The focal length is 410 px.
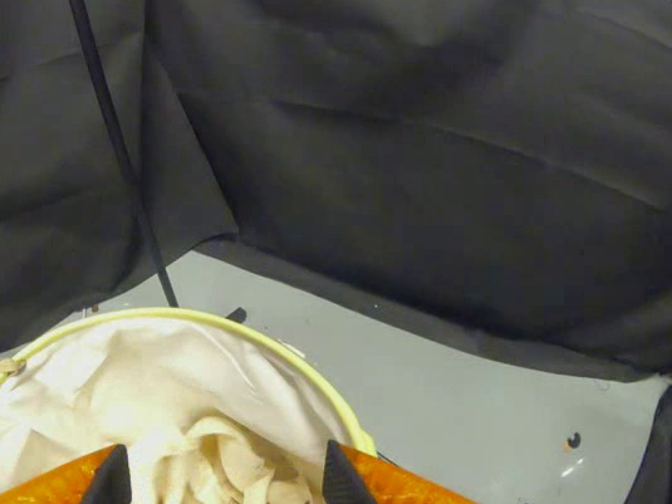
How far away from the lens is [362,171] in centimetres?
78.4

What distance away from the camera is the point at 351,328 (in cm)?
83.0

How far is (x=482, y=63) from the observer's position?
1.986ft

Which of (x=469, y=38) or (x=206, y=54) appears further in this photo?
(x=206, y=54)

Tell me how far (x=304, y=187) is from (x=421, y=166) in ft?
0.83

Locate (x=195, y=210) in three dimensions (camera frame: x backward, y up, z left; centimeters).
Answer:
(-90.6, 11.6, 32.8)

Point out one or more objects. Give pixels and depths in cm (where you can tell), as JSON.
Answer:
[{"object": "grey floor", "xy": [474, 414], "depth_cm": 69.6}, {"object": "thin black pole", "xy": [106, 112]}, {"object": "crumpled cream shirt", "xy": [210, 497]}]

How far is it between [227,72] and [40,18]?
417mm

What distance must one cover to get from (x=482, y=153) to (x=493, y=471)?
63.8cm

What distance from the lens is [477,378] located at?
0.76 metres

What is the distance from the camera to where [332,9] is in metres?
0.62

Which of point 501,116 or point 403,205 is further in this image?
point 403,205

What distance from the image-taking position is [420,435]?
654 mm

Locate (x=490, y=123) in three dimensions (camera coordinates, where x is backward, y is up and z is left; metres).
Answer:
(-0.657, 0.257, -0.290)

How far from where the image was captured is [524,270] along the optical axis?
78.6 centimetres

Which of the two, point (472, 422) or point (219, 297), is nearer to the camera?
point (472, 422)

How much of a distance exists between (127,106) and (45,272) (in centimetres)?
47.8

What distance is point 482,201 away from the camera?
73.8cm
